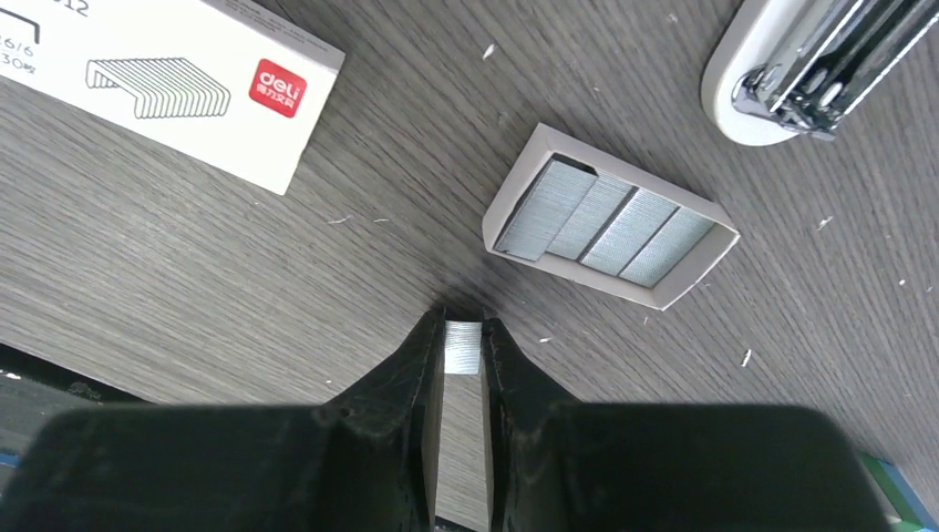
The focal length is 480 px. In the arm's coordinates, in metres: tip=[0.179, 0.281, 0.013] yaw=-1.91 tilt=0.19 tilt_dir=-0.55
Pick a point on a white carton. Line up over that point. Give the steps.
White carton: pixel (197, 71)
Where the gripper would land: (462, 316)
Error right in the image ≈ -0.045 m
Error up in the image ≈ 0.082 m
Image right, in the arm's axes = (cos(yaw), sin(yaw)) = (cos(-1.91), sin(-1.91)) = (-0.333, -0.943)
Image up, in the arm's axes = (-sin(yaw), cos(yaw)) = (0.943, -0.333)
Move = error right × image right + error up × image up = -0.045 × (-0.333, -0.943) + 0.082 × (0.943, -0.333) = (0.092, 0.015) m
Goal = tip + move = (0.179, 0.281) + (0.092, 0.015) = (0.271, 0.296) m
Distance to move = √(0.092² + 0.015²) = 0.093 m
Lined up already (within 0.02 m)? 0.093 ≥ 0.02, so no
